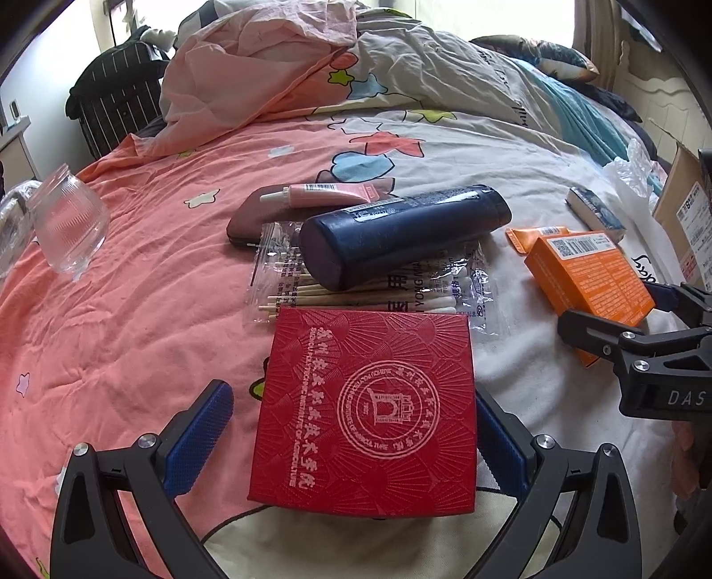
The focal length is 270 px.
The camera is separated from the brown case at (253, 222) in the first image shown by 6 inches.
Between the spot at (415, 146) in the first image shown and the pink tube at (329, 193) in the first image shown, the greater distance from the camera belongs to the spot at (415, 146) in the first image shown.
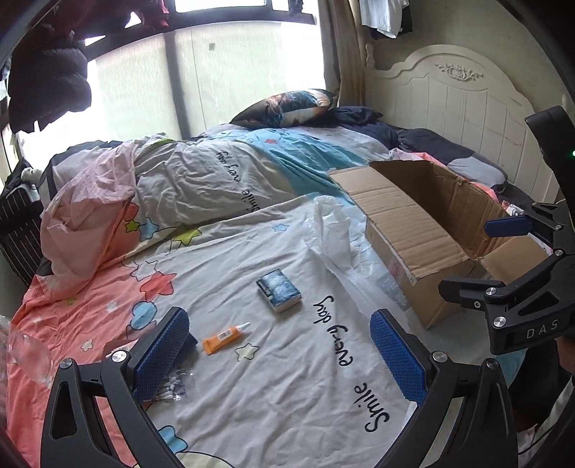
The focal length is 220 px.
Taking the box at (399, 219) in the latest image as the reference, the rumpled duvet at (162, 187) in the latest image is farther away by 10 inches.
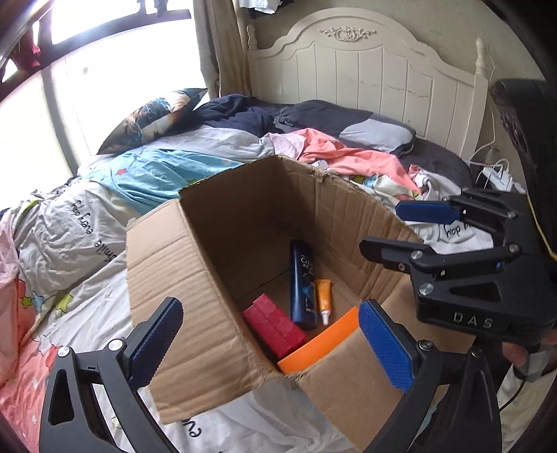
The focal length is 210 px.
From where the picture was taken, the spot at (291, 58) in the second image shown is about 41 inches away.
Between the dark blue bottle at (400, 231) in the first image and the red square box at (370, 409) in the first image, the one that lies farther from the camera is the dark blue bottle.
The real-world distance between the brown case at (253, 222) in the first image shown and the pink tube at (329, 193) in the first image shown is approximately 2 inches.
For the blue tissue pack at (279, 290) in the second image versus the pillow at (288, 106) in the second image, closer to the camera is the blue tissue pack.
